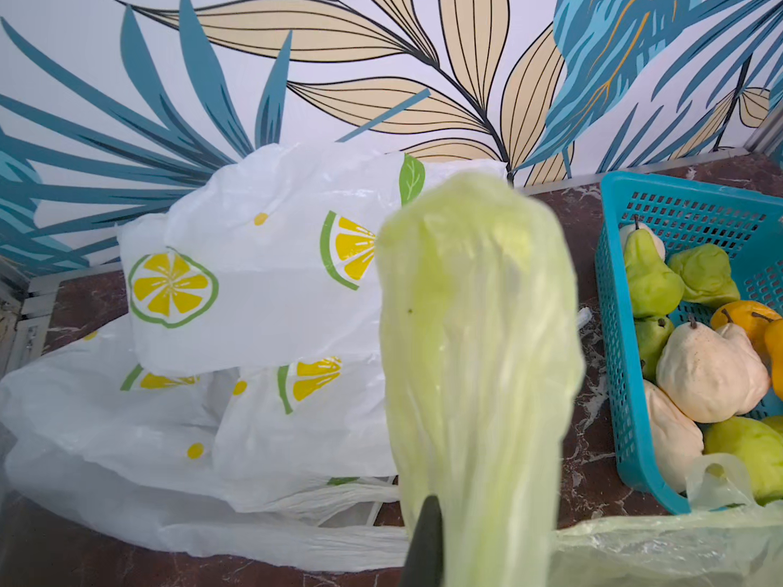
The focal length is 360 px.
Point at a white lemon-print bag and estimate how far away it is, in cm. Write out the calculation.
Location: (250, 274)
Edges: (303, 144), (330, 355)
Size in pixels = sqrt((330 - 303)**2 + (355 - 144)**2) = 213 px
Actual size ~ 16.7 cm
Distance = focal length * actual size / size in pixels = 360 * 16.7 / 213 = 28.2 cm
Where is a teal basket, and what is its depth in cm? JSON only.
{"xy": [778, 243], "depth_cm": 45.4}
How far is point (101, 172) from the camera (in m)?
0.38
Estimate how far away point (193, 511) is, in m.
0.27
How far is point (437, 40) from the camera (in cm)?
39.3
